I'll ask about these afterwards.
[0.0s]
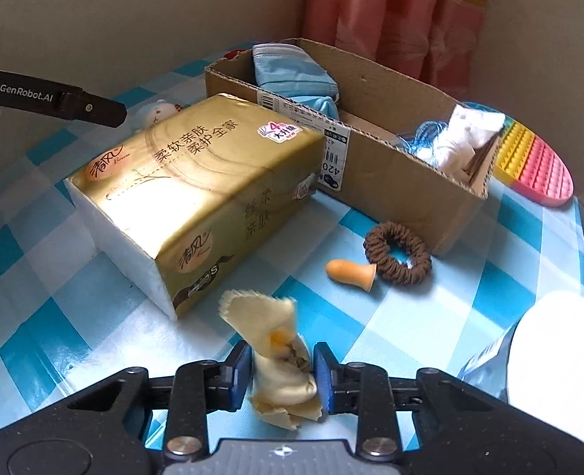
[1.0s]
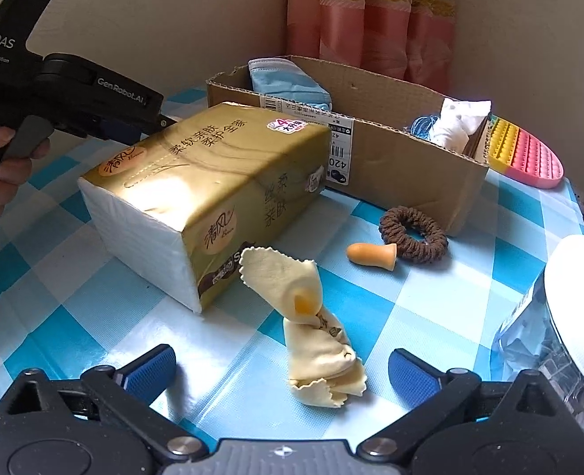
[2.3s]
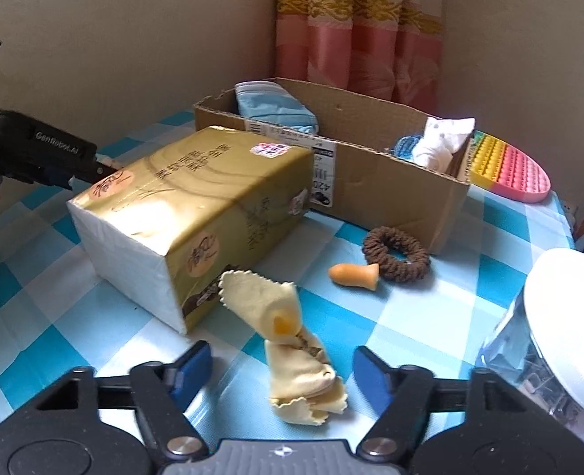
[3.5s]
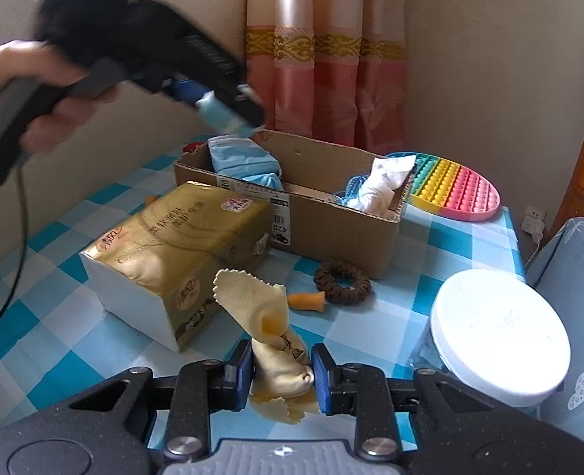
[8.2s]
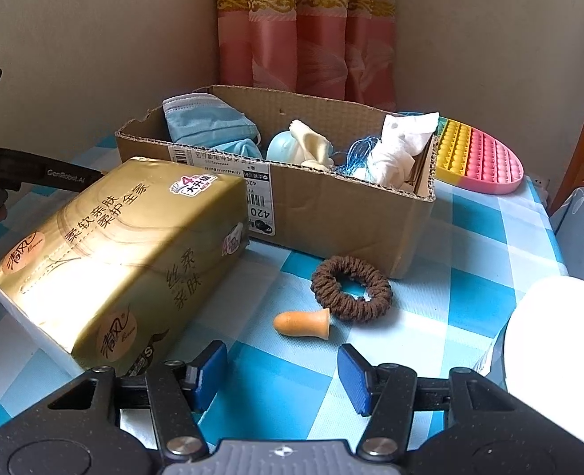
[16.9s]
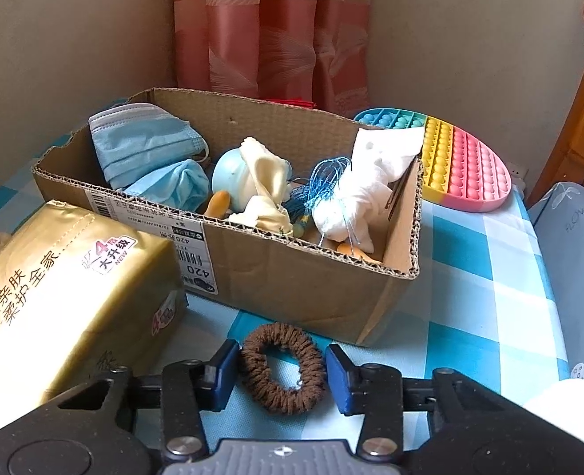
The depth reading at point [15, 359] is 85 millimetres.
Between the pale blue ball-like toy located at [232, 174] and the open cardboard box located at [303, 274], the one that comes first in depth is the open cardboard box.
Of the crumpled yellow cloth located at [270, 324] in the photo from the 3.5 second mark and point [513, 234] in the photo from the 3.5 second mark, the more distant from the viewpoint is point [513, 234] in the photo from the 3.5 second mark.
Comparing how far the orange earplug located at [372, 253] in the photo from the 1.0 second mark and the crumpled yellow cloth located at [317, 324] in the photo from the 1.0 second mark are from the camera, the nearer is the crumpled yellow cloth.
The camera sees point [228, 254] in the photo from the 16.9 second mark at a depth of 148 millimetres.
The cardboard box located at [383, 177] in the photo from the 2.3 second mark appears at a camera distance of 216 millimetres.
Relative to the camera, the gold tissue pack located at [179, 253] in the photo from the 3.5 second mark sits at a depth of 215 millimetres.
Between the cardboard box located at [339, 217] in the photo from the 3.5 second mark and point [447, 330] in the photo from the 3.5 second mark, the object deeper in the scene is the cardboard box located at [339, 217] in the photo from the 3.5 second mark.
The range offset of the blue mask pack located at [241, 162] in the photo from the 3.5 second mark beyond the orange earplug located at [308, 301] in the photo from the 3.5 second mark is 114 millimetres.
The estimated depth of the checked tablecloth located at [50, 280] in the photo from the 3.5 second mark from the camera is 272 millimetres.
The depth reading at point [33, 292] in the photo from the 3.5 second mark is 256 millimetres.
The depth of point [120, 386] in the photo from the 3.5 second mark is 76 millimetres.
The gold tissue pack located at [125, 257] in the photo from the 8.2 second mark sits 132 millimetres from the camera.
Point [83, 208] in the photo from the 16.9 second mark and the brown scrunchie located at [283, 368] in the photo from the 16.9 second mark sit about 135 millimetres from each other.
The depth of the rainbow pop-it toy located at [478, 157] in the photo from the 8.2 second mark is 352 millimetres.
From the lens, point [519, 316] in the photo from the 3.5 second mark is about 163 millimetres away.
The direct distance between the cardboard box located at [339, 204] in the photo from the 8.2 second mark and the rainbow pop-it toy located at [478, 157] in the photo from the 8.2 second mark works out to 274 millimetres.
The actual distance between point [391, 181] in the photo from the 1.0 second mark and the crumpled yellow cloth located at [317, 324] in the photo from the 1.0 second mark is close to 140 millimetres.
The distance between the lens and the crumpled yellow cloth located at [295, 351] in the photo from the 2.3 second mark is 119 millimetres.
